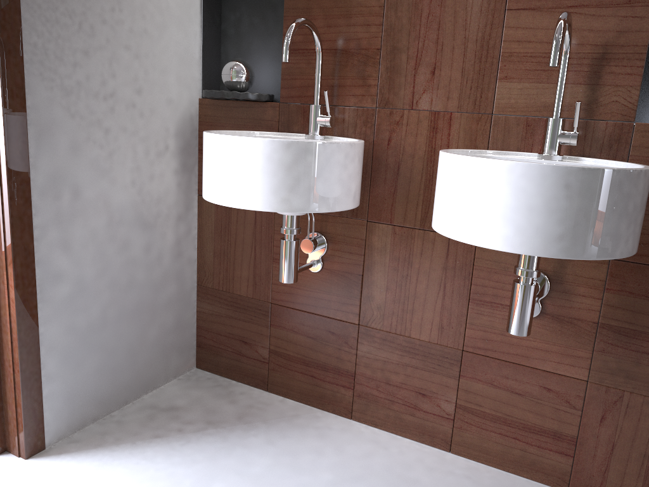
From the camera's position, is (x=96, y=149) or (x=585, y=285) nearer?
(x=585, y=285)

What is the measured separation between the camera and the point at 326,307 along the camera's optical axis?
173 cm

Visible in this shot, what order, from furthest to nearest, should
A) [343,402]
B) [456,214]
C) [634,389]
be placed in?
[343,402] > [634,389] > [456,214]

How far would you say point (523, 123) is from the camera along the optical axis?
137 centimetres

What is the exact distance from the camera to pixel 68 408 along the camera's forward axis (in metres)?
1.57

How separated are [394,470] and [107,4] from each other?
1.46 m

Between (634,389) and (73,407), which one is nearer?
(634,389)

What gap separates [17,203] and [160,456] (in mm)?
753

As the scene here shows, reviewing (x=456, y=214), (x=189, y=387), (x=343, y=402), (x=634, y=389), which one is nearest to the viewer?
(x=456, y=214)

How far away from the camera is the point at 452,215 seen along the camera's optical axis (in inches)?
44.0

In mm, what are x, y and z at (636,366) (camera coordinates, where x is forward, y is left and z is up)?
(1346, -748, -295)

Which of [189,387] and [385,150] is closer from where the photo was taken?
[385,150]

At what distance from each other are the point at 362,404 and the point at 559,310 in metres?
0.66

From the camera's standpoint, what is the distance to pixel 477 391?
1.55m

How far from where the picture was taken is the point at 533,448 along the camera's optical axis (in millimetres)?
1499

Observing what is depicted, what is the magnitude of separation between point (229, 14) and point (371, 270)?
97cm

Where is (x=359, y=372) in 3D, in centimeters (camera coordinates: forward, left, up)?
(172, -11, -39)

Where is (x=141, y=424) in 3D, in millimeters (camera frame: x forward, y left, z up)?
(1667, 544, -537)

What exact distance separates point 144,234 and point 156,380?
0.51 m

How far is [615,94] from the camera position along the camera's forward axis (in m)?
1.27

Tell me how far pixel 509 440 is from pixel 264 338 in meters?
0.81

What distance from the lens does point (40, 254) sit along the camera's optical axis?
4.64 ft

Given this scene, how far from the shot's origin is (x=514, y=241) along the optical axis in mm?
1028
